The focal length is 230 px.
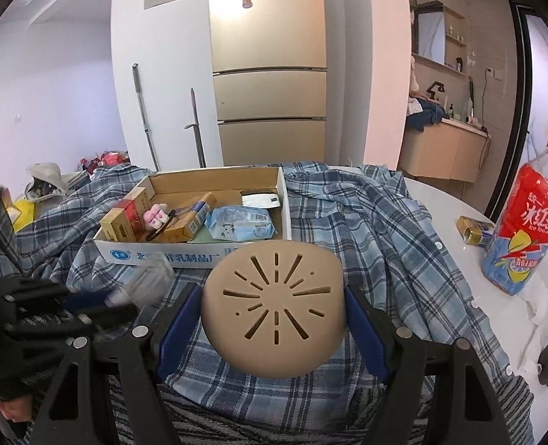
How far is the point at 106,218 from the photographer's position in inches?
8.60

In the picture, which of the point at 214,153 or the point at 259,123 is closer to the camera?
the point at 259,123

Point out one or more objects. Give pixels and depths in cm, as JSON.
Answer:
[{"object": "cardboard box", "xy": [197, 255], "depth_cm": 22.1}]

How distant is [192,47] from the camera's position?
110.4 centimetres

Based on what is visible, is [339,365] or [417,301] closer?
[339,365]

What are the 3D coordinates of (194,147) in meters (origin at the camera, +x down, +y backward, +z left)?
(-0.557, -1.553, 0.590)

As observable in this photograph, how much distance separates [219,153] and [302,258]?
5.274 ft

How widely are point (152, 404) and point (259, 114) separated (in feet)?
3.540

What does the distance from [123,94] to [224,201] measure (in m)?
1.664

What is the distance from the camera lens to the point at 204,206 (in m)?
0.286

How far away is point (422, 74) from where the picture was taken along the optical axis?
1134mm

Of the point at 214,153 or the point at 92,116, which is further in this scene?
the point at 92,116

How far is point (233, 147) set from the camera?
1.065 metres

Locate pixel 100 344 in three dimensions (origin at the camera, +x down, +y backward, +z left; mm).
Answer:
(47, -58, 66)

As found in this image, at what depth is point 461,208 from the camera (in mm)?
340

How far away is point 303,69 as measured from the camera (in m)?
0.842

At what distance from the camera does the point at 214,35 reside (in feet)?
2.383

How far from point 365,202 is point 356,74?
119.1 cm
